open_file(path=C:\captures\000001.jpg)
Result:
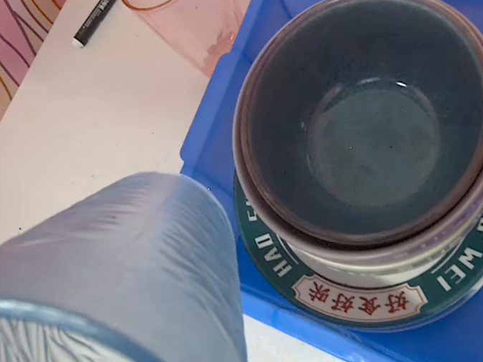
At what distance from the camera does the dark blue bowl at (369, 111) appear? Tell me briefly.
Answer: About 318 millimeters.
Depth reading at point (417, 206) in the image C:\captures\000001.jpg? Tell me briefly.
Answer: Maybe 266 millimeters.
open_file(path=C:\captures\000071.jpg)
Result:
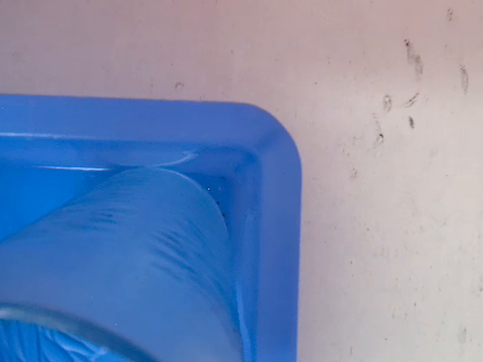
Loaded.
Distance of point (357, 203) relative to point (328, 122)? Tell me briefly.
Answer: 39 millimeters or so.
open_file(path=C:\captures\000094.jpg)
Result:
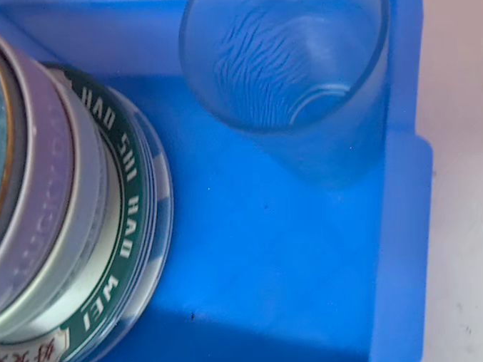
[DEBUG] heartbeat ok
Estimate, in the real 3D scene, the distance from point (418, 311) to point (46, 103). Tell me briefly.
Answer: Close to 186 millimeters.
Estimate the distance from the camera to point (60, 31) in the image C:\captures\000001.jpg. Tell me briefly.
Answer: Estimated at 641 millimeters.
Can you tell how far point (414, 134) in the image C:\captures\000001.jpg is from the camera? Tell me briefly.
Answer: Roughly 302 millimeters from the viewpoint.
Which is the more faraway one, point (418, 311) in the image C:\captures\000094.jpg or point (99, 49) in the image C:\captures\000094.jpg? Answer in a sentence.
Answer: Point (99, 49) in the image C:\captures\000094.jpg is farther.
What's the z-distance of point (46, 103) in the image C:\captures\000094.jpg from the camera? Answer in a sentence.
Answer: I'd estimate 228 millimeters.
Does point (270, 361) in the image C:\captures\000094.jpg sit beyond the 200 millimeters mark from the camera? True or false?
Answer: true
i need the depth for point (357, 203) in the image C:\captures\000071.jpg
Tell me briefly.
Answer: Looks like 230 millimeters.
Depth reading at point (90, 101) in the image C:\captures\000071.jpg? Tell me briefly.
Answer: Maybe 126 millimeters.
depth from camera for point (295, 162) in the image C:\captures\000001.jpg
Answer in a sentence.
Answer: I'd say 313 millimeters.
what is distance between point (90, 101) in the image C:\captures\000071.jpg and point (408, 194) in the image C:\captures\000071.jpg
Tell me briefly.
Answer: About 162 millimeters, straight-line.
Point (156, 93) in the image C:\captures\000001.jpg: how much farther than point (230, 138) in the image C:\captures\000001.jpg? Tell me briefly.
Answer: By about 149 millimeters.
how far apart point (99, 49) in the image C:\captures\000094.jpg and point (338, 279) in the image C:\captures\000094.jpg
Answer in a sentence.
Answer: It comes to 215 millimeters.
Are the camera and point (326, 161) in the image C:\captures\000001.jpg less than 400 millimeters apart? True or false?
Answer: true
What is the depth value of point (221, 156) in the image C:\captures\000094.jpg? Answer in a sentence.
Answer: That's 330 millimeters.
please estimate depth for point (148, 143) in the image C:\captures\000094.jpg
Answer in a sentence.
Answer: Its depth is about 317 millimeters.
